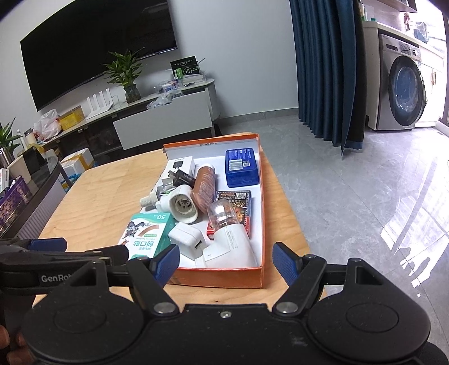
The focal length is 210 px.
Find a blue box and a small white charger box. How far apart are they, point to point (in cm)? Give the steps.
Blue box: pixel (242, 173), depth ~ 36.1 cm
Small white charger box: pixel (186, 164), depth ~ 42.7 cm
Difference across the image ~ 11.4 cm
Depth difference = 42.7 - 36.1 = 6.6 cm
Straight-line distance = sqrt(difference across the image**2 + depth difference**2) = sqrt(11.4**2 + 6.6**2) = 13.2 cm
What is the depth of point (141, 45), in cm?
113.0
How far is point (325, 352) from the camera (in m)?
0.04
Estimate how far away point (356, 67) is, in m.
0.76
